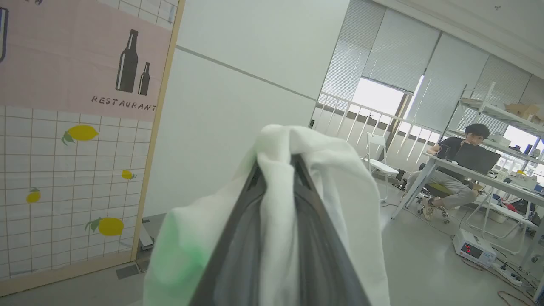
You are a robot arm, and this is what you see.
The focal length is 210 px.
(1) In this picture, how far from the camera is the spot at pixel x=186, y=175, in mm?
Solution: 1079 mm.
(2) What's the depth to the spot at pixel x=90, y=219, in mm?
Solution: 673 mm.
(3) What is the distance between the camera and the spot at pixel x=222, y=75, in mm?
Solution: 1010 mm.
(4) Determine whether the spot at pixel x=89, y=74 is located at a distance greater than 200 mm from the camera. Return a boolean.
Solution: True
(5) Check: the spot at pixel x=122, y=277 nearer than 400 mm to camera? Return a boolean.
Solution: False
